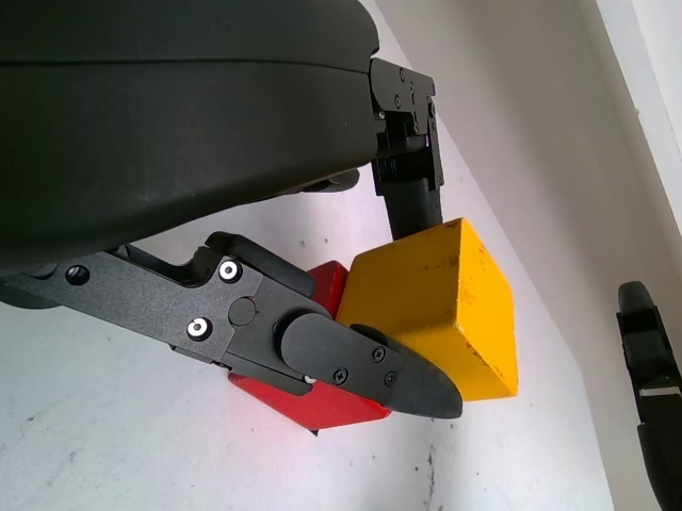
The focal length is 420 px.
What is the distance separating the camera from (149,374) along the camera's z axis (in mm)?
138

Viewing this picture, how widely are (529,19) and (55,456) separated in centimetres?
49.3

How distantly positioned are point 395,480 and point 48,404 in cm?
16.9

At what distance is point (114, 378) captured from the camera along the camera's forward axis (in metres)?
0.129

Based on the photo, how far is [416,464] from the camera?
9.24 inches

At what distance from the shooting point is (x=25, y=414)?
0.110 m

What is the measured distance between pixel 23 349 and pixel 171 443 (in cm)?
5.3

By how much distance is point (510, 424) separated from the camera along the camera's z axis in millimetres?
355

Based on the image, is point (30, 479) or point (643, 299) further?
point (643, 299)

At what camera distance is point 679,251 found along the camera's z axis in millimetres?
507

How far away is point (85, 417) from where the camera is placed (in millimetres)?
120

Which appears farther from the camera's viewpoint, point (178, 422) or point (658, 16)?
point (658, 16)

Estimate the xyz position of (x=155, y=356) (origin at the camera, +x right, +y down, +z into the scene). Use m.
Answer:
(-0.063, 0.036, 0.142)

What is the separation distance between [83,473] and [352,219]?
0.185 meters

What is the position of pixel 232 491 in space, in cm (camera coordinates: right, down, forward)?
(-3.8, 8.5, 14.7)

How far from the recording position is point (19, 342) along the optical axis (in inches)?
4.49

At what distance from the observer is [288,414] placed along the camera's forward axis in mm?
174

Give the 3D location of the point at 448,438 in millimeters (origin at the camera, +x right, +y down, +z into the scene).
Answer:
(70, 121, 270)

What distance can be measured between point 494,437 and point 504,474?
27 millimetres

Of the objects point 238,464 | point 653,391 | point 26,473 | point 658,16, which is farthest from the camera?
point 658,16

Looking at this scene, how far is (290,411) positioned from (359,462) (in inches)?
2.23

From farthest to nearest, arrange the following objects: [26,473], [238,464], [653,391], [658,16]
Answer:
[658,16] → [653,391] → [238,464] → [26,473]

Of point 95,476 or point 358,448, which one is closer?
point 95,476
